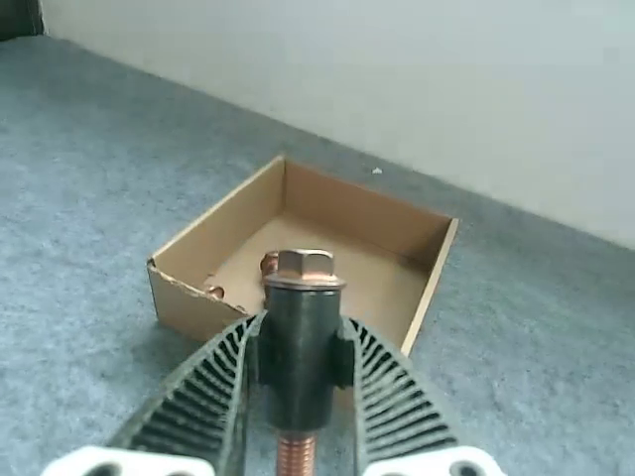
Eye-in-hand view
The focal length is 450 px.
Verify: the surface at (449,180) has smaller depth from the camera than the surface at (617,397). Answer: Nope
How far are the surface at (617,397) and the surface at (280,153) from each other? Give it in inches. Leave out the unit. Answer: 14
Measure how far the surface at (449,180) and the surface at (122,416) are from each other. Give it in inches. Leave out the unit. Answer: 15
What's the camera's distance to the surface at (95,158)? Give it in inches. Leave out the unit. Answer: 17
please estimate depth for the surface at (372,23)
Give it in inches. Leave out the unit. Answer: 17
